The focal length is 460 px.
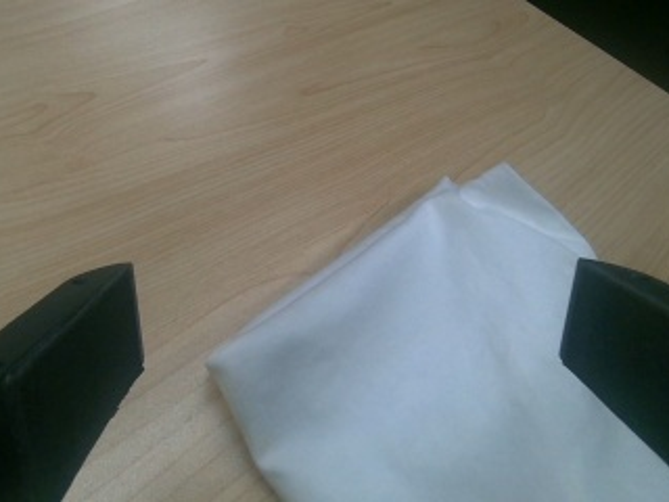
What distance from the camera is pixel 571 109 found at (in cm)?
33.7

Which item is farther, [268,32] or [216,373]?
[268,32]

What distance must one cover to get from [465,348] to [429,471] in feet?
0.172

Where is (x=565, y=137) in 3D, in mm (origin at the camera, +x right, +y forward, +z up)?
(156, 317, 77)

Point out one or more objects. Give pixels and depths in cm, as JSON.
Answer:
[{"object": "cloth", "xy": [444, 354], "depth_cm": 19.1}]

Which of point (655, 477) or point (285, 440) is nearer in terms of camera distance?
point (285, 440)

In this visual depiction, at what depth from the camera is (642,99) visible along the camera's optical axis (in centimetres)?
36.8

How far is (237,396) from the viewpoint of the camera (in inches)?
6.45

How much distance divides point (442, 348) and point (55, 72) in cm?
25.2

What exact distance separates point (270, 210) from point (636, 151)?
0.868ft

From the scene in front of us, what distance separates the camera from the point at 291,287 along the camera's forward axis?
0.204 metres

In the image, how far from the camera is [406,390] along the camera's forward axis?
18.0 centimetres

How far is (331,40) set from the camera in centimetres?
32.0

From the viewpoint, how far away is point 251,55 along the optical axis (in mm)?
291

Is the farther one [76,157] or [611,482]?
[76,157]

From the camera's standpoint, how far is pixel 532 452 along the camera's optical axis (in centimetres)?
18.1

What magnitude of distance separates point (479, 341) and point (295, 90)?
0.182 metres

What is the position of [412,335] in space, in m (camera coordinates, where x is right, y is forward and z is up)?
(0.032, 0.191, -0.035)
